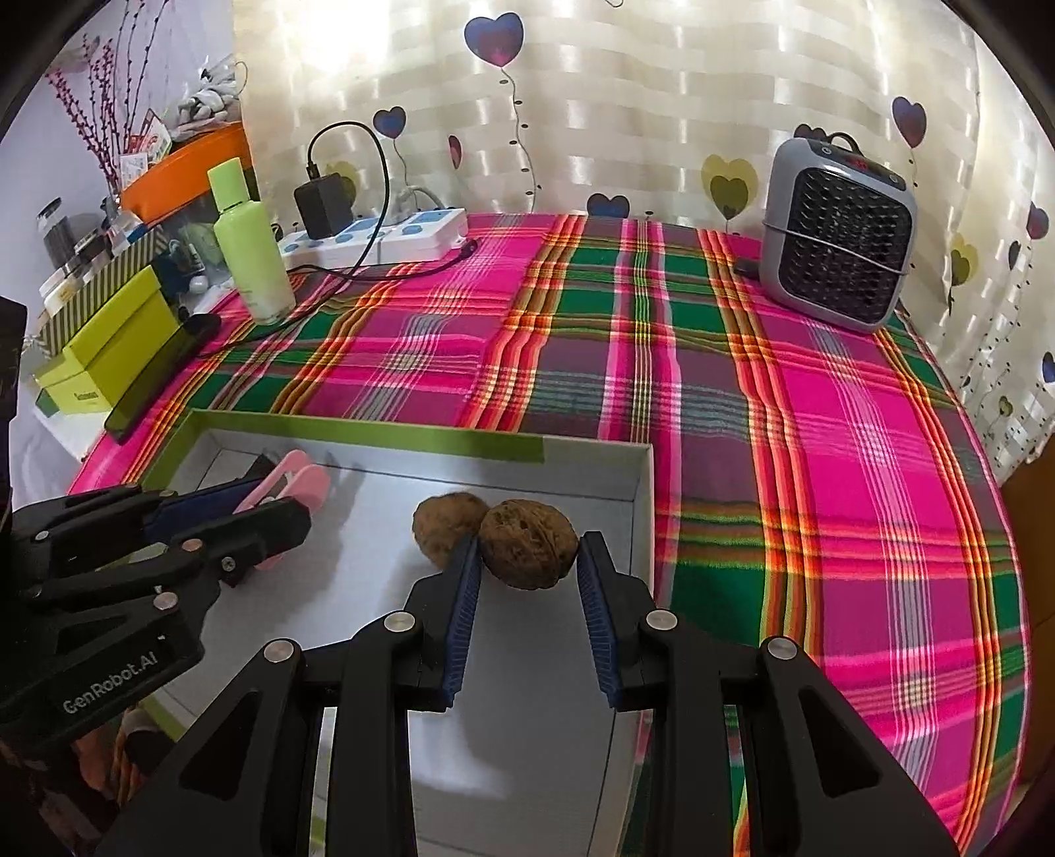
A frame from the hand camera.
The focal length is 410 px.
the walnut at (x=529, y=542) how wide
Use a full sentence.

The physical width of the walnut at (x=529, y=542) comes out to 2.8 centimeters.

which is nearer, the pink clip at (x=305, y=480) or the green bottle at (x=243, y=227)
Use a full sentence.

In the comparison between the pink clip at (x=305, y=480) and the green bottle at (x=243, y=227), the closer to the camera is the pink clip.

